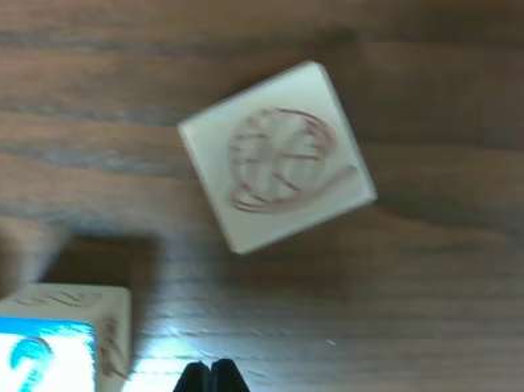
Question: What depth would a depth sensor at the camera report for the plain pale cube seen at (271, 145)?
Answer: Approximately 0.085 m

Question: Is the plain pale cube seen at (271, 145) small enough across to fit a 0.01 m opening?
Answer: No

